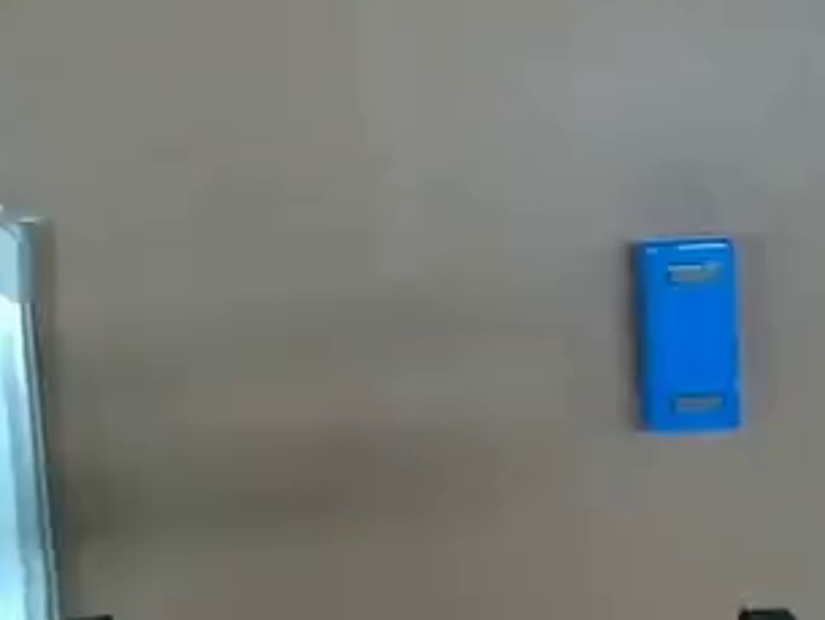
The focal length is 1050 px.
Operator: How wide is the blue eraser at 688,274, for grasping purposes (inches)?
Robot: ~2.2 in
